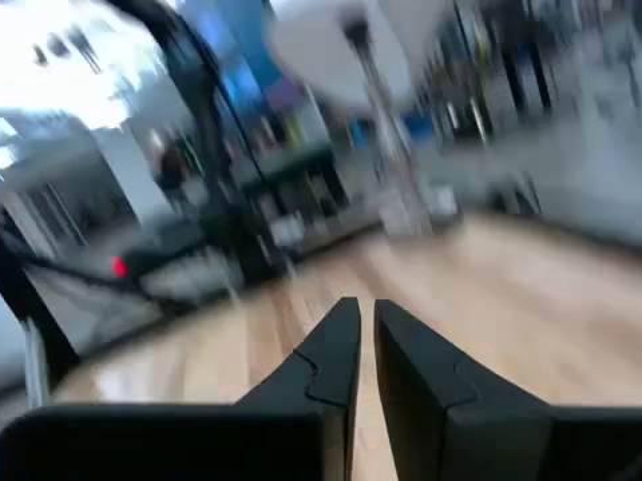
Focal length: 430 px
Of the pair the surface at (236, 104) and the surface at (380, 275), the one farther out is the surface at (236, 104).
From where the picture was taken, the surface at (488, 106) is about 5.14 m away.
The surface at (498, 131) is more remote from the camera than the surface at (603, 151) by 1.82 m.
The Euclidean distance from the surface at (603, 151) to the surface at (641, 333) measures 3.71 m.
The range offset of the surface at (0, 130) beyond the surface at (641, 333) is 3.93 m.
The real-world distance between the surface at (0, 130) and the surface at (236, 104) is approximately 4.23 m.
